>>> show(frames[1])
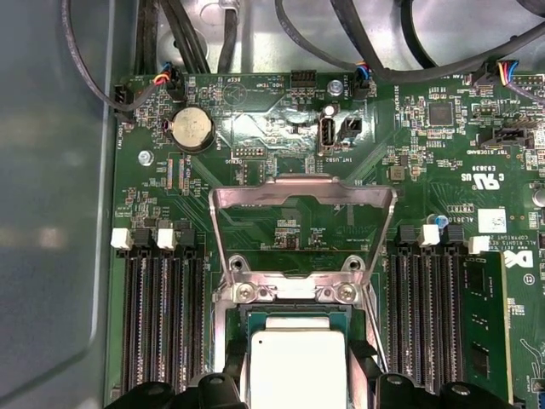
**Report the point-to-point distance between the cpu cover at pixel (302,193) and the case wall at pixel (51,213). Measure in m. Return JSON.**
{"value_m": 0.105}

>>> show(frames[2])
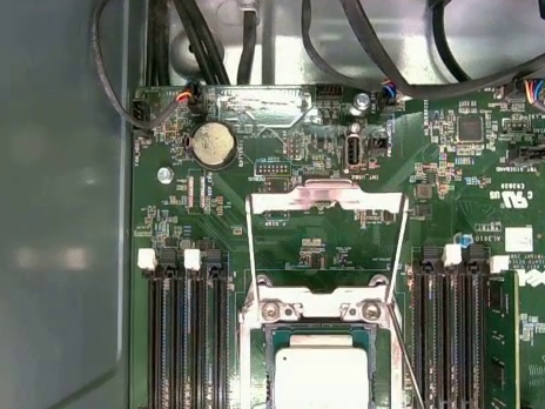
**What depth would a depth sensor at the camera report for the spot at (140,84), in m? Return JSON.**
{"value_m": 0.243}

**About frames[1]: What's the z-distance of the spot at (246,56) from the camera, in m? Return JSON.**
{"value_m": 0.188}

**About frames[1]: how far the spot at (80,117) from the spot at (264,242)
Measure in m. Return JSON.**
{"value_m": 0.099}

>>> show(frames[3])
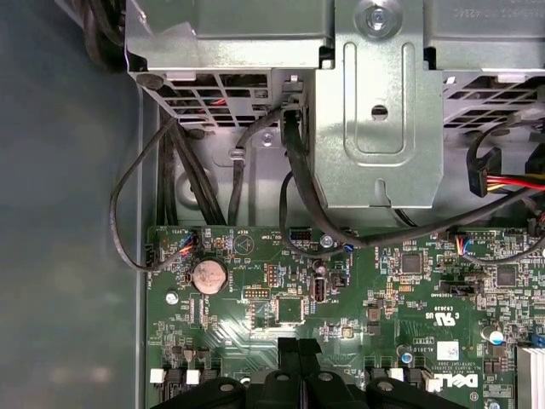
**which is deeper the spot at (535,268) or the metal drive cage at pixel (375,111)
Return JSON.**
{"value": "spot at (535,268)"}

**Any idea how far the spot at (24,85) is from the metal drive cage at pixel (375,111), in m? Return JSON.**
{"value_m": 0.124}

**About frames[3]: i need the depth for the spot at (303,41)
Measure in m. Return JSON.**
{"value_m": 0.129}

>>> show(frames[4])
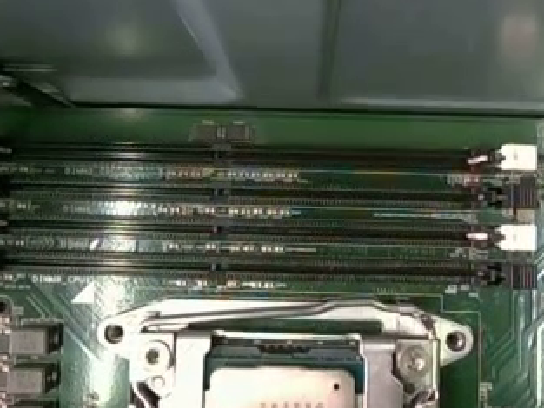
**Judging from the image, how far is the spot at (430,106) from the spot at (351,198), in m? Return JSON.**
{"value_m": 0.033}

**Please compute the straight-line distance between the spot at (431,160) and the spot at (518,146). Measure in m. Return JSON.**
{"value_m": 0.024}

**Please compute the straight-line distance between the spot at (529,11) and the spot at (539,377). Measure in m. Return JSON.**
{"value_m": 0.118}

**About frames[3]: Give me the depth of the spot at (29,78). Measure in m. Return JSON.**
{"value_m": 0.116}

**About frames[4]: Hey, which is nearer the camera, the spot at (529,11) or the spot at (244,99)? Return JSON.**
{"value": "spot at (529,11)"}

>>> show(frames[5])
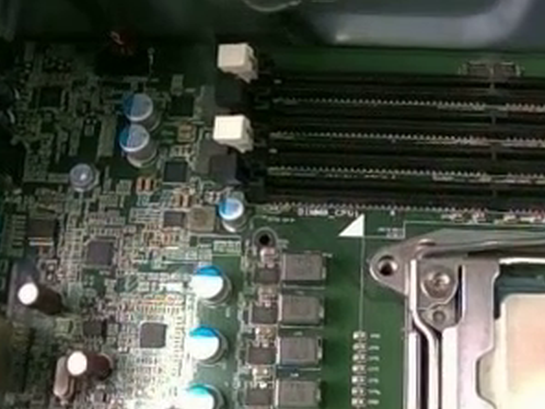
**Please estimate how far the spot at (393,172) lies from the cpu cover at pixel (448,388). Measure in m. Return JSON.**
{"value_m": 0.058}

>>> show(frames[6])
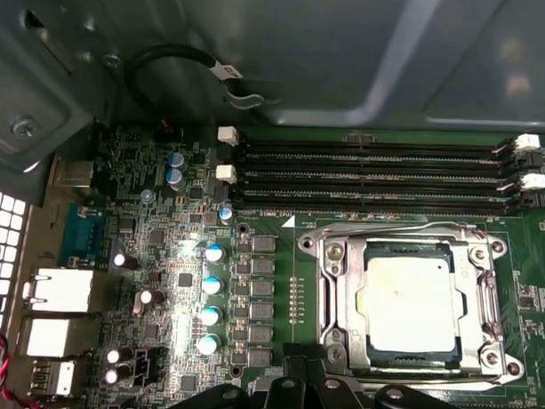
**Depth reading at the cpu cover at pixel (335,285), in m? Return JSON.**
{"value_m": 0.164}

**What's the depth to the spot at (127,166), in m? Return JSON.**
{"value_m": 0.186}

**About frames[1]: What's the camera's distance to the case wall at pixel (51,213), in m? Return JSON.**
{"value_m": 0.127}

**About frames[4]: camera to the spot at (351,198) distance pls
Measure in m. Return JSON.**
{"value_m": 0.190}

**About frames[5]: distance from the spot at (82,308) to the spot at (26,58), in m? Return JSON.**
{"value_m": 0.075}

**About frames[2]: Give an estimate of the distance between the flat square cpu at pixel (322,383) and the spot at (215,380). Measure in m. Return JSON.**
{"value_m": 0.050}

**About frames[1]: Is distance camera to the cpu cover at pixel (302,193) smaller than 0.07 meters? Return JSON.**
{"value": false}

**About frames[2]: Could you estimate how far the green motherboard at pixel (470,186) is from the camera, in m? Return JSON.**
{"value_m": 0.219}

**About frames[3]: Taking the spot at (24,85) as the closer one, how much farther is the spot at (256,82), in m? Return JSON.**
{"value_m": 0.031}

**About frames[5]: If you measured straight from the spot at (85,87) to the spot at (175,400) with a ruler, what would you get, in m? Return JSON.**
{"value_m": 0.090}

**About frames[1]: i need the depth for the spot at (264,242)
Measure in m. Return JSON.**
{"value_m": 0.163}

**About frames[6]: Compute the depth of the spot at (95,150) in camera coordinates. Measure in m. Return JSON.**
{"value_m": 0.185}

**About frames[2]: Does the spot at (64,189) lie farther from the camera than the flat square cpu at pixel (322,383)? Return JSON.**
{"value": false}

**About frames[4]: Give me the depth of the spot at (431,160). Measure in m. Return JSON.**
{"value_m": 0.188}

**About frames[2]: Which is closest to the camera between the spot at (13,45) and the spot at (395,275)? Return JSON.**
{"value": "spot at (13,45)"}

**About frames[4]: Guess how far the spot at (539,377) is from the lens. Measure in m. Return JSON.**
{"value_m": 0.188}

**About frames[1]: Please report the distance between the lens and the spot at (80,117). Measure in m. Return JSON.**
{"value_m": 0.145}

